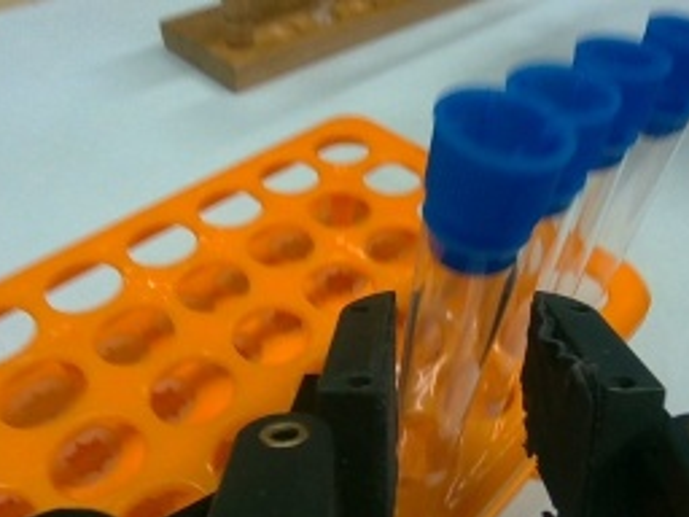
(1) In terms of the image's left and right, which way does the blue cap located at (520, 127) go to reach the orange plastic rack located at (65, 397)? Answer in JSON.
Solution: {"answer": "left"}
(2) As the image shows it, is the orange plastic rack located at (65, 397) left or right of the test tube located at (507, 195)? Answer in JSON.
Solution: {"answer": "left"}
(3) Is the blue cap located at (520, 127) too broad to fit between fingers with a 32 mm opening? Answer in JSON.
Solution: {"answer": false}
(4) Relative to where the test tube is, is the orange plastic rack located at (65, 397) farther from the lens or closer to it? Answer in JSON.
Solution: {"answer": "farther"}
